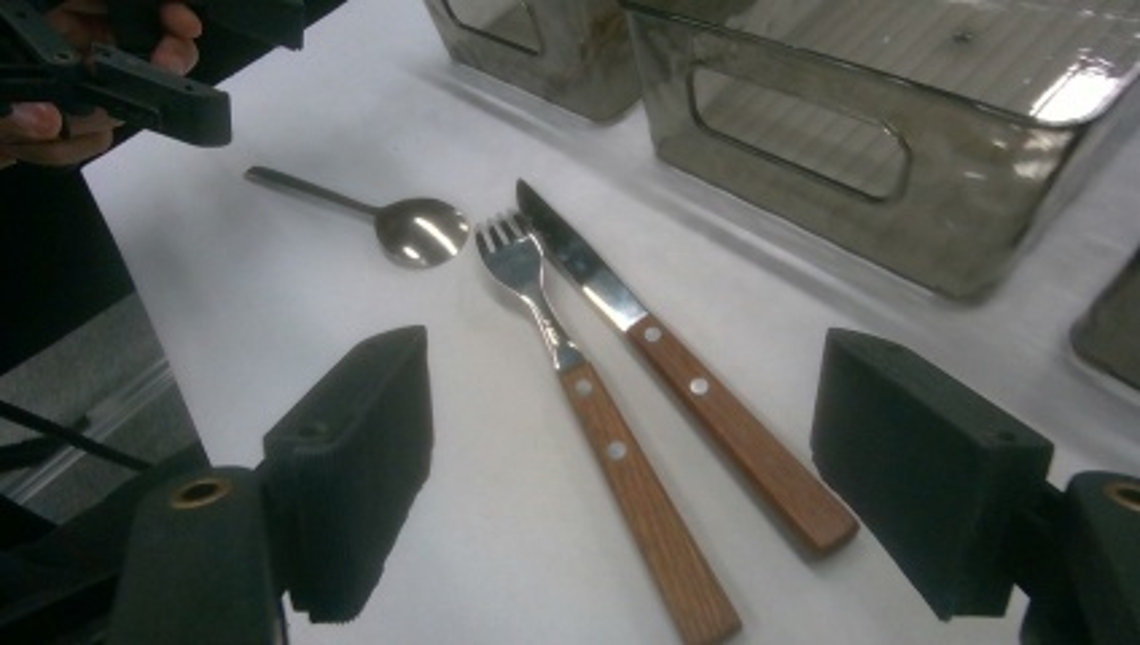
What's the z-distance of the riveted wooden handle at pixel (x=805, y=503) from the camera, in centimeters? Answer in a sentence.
From where the picture was taken, the riveted wooden handle at pixel (x=805, y=503) is about 16.7cm away.
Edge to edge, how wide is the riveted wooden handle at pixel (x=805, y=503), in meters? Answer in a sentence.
To fit around the riveted wooden handle at pixel (x=805, y=503), the fingers should spread 0.014m.
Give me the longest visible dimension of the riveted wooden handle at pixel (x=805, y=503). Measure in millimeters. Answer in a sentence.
The longest visible dimension of the riveted wooden handle at pixel (x=805, y=503) is 96mm.
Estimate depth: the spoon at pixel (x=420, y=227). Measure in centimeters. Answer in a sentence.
The camera sees the spoon at pixel (x=420, y=227) at a depth of 28.9cm.
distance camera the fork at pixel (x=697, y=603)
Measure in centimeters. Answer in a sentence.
The depth of the fork at pixel (x=697, y=603) is 16.0cm.
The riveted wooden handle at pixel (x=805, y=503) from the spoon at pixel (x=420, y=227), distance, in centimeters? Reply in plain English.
Straight-line distance, the riveted wooden handle at pixel (x=805, y=503) to the spoon at pixel (x=420, y=227): 21.1cm.
